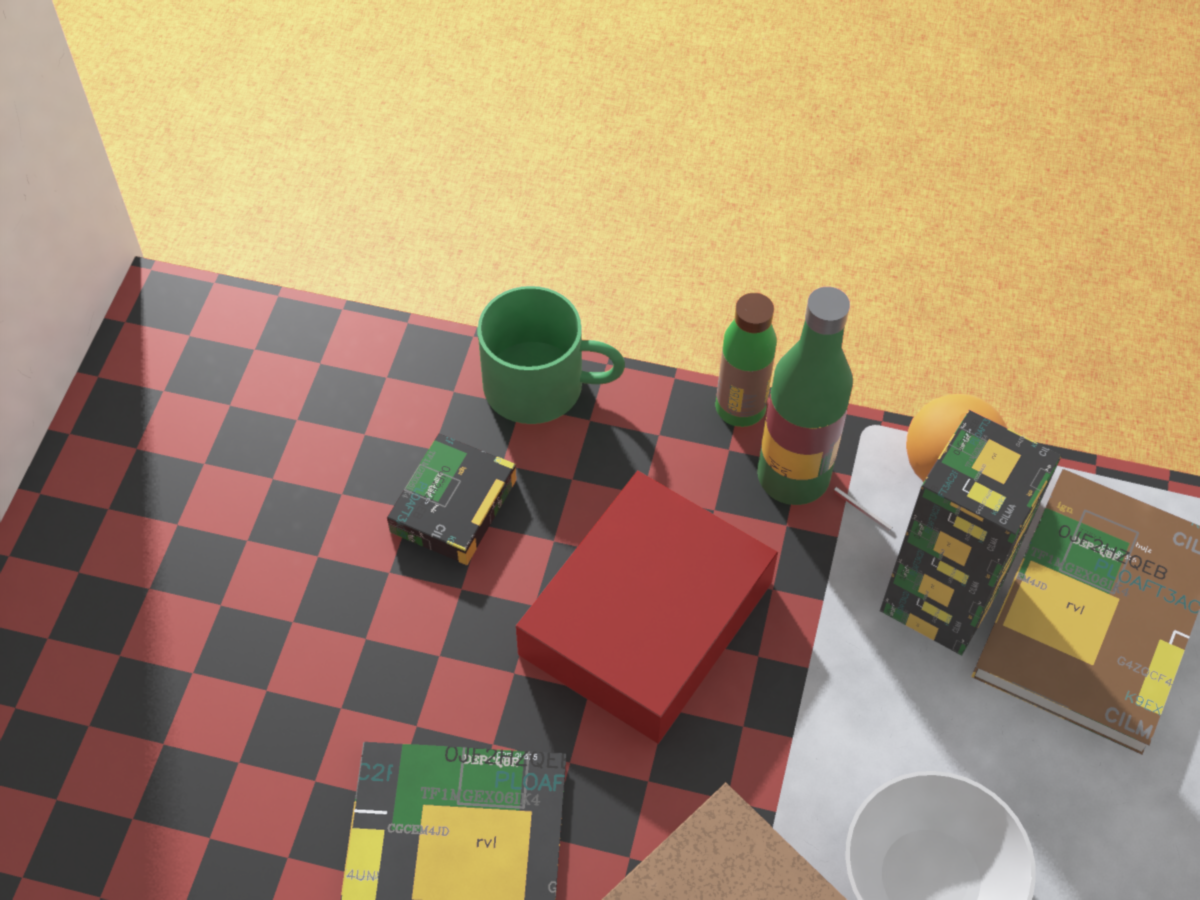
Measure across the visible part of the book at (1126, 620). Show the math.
Physical span ≈ 13.5 cm
Edges: (1017, 573), (1185, 646)
Span in the image = √((1185 − 1017)² + (646 − 573)²) = 183 px
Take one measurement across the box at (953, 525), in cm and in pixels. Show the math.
Physical span ≈ 7.6 cm
Edges: (914, 506), (1014, 556)
Span in the image = √((1014 − 914)² + (556 − 506)²) = 112 px
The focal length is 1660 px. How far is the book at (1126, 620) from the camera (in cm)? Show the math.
Distance = focal length × physical span ÷ span in the image = 1660 × 13.5 ÷ 183 = 122.5 cm
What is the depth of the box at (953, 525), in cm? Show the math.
Distance = focal length × physical span ÷ span in the image = 1660 × 7.6 ÷ 112 = 112.6 cm
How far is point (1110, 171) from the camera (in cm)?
245.4
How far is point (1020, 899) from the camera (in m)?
1.148
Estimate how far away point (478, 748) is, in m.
1.228
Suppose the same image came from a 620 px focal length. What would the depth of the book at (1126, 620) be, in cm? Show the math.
Distance = focal length × physical span ÷ span in the image = 620 × 13.5 ÷ 183 = 45.7 cm
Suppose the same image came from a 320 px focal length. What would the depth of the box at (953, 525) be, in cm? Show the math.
Distance = focal length × physical span ÷ span in the image = 320 × 7.6 ÷ 112 = 21.7 cm
